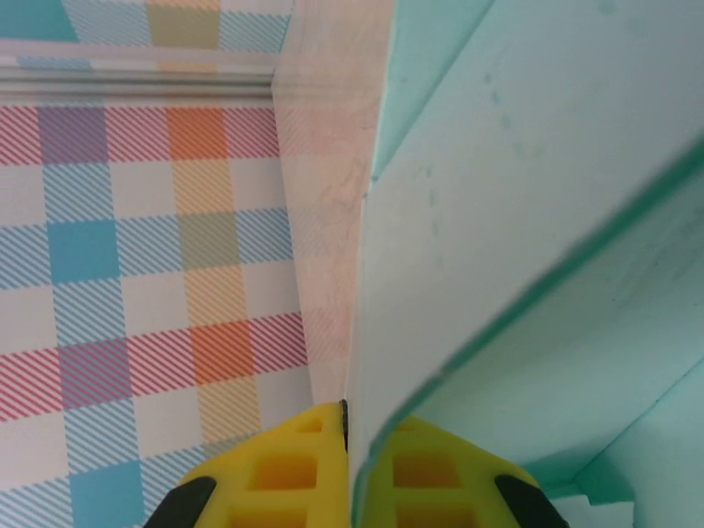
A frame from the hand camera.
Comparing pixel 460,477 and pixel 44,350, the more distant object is pixel 44,350.
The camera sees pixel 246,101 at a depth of 0.716 meters.
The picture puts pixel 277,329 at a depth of 0.691 meters.
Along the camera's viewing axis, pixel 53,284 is 0.600 meters out.
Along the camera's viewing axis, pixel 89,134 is 0.639 meters out.
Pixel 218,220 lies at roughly 0.684 meters from the camera.
